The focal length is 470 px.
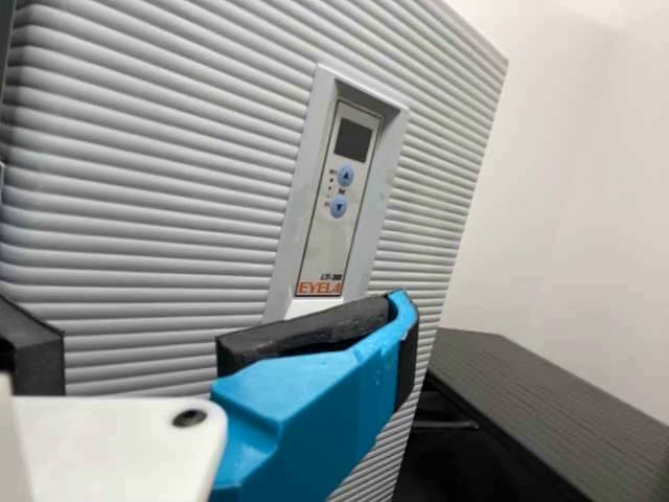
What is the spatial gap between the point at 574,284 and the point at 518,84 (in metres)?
0.396

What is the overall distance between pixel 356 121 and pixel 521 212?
0.731 meters

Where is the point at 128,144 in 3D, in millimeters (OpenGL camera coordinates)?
(-81, 41, -188)

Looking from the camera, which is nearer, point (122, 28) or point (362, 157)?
point (122, 28)

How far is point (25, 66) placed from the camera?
16.7cm

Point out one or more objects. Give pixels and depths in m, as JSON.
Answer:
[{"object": "panel", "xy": [339, 200], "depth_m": 0.274}]

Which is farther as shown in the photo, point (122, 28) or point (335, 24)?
point (335, 24)

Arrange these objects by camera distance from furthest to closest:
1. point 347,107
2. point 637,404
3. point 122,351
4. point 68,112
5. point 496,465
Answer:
point 637,404, point 496,465, point 347,107, point 122,351, point 68,112

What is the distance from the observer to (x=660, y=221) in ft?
2.623

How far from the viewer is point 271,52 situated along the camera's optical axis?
21.8 cm

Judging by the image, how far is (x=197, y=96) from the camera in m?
0.201

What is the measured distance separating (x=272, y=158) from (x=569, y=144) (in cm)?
86.8

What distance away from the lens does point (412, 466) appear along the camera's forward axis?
0.536 meters

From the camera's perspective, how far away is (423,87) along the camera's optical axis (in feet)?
0.976

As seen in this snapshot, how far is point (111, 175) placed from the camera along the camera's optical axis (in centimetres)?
18.7

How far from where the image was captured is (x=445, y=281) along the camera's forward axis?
0.382m

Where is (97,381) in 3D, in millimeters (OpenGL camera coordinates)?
(-101, -58, -206)

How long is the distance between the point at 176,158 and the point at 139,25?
5.2cm
